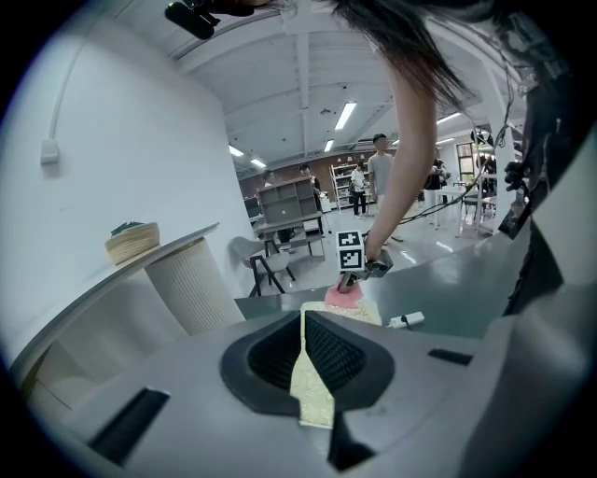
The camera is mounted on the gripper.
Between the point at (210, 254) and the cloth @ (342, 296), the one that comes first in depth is the cloth @ (342, 296).
